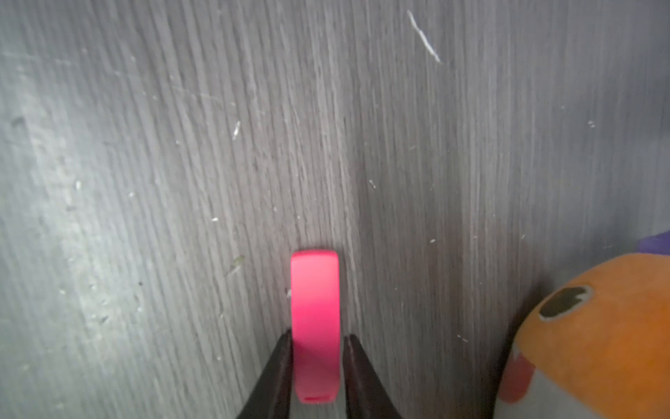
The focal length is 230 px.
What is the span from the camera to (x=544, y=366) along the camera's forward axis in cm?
10.5

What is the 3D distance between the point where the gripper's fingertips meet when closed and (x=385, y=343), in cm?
3.4

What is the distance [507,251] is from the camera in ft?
0.422

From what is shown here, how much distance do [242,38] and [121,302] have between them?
91mm

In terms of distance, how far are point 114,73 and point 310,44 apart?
0.063m

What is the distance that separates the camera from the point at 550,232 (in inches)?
5.40

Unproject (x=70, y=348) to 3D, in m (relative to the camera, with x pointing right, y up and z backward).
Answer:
(-0.081, -0.041, -0.075)

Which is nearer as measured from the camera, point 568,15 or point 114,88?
point 114,88

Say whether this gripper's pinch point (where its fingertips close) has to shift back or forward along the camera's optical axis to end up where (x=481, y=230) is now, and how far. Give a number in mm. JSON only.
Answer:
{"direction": "forward", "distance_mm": 26}

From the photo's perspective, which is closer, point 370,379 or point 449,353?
point 370,379

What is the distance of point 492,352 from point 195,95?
7.41 inches

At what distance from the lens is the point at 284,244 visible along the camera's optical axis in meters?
0.091

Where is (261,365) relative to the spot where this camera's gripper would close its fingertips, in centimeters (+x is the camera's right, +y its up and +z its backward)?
(-2.5, -0.6, 0.2)

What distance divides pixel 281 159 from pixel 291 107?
0.018 m

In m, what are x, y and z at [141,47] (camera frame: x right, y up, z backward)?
(-0.055, 0.047, -0.072)

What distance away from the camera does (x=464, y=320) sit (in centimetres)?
12.5

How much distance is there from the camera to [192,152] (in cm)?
7.9

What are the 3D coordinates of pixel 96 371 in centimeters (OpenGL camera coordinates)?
(-7.5, -5.0, -7.8)

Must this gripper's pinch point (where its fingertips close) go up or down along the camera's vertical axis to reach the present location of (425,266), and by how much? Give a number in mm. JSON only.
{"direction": "up", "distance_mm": 26}

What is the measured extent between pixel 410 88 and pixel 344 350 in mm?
107

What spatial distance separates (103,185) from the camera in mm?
73

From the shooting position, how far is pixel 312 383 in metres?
0.087

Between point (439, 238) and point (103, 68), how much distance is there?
14.0 cm

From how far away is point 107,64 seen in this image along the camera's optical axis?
70mm

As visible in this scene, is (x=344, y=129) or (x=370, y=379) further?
(x=344, y=129)
